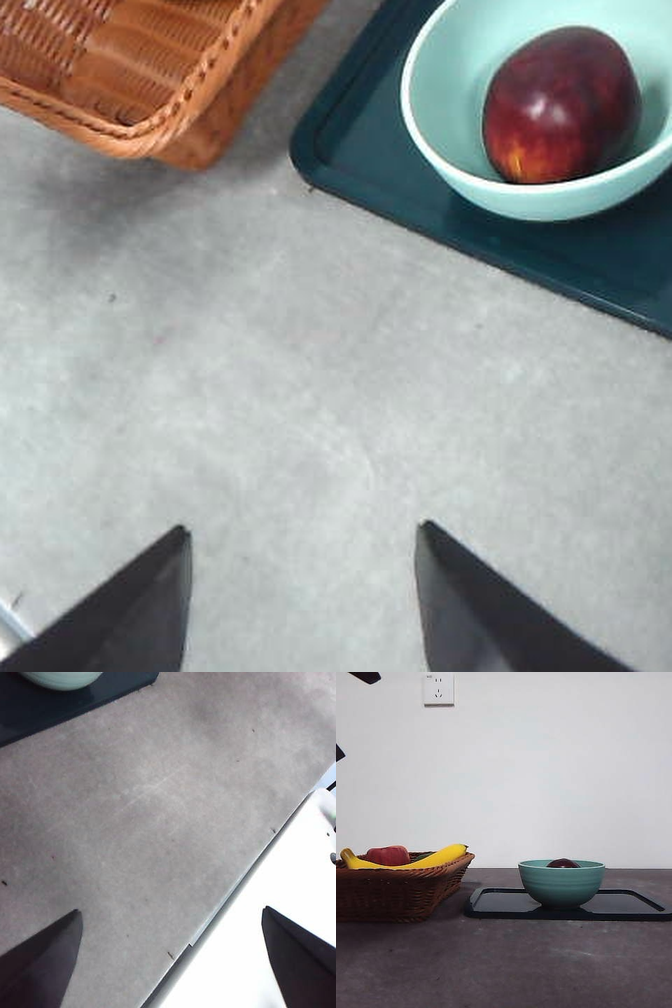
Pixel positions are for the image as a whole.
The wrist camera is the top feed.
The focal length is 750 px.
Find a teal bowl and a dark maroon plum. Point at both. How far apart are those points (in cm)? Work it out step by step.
Teal bowl: at (553, 187), depth ≈ 27.3 cm
Dark maroon plum: at (561, 102), depth ≈ 28.7 cm
Offset in the image plane ≈ 3.6 cm
Depth offset = 28.7 - 27.3 = 1.4 cm
Distance = √(offset in the image plane² + depth offset²) = √(3.6² + 1.4²) = 3.9 cm
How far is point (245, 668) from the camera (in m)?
0.309
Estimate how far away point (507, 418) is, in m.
0.309
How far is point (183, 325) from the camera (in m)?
0.384
